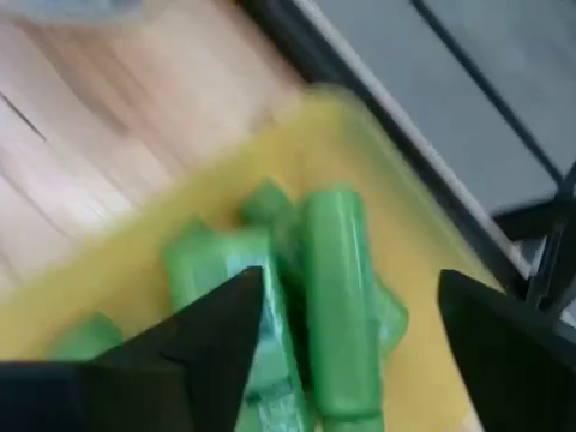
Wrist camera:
As seen in the photo, which lies farther from the camera: pixel (502, 48) or pixel (491, 299)?
Pixel (502, 48).
So how far away from us is pixel (87, 207) in this picture? (Unit: centimeters) A rough figure will do.
17 centimetres.
how far between pixel (437, 89) and pixel (241, 138)
(Unit: centimeters) A rough figure will do.
151 centimetres.
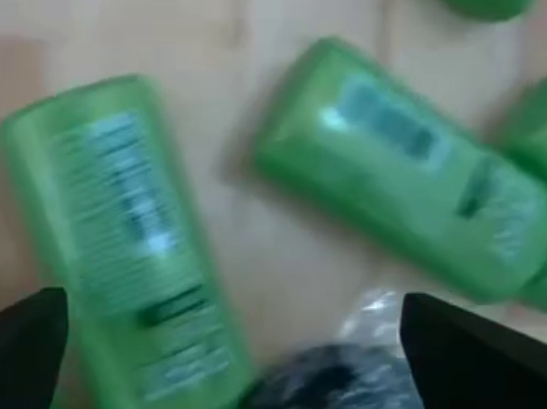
So how far away from us is pixel (218, 175) in this picture? (Unit: centimeters) A rough figure will do.
15 centimetres.
how far between pixel (265, 253) and pixel (314, 216)
(Unit: centimeters) A rough figure will do.
2 centimetres.
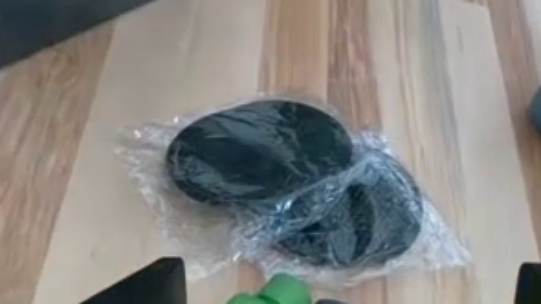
So how far away from us is pixel (136, 303) in this picture? (Unit: centimeters) A rough figure will do.
8 centimetres.
how far between pixel (270, 238) and pixel (255, 24)
(Unit: centimeters) A rough figure will do.
16 centimetres.
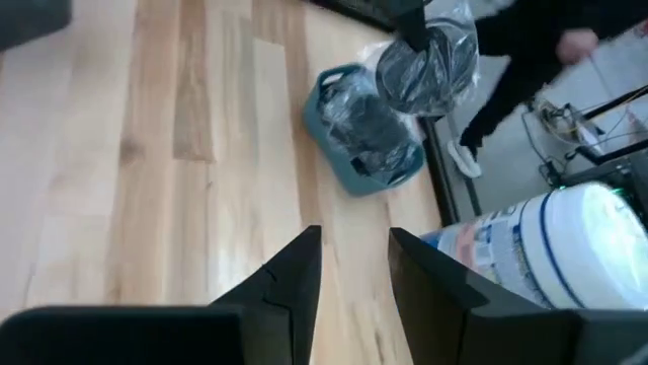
So how far away from us is pixel (494, 280) in this picture? (Unit: centimeters) A rough figure will do.
29 centimetres.
how far between pixel (296, 271) and pixel (494, 280)
(Unit: centimeters) A rough figure will do.
27 centimetres.
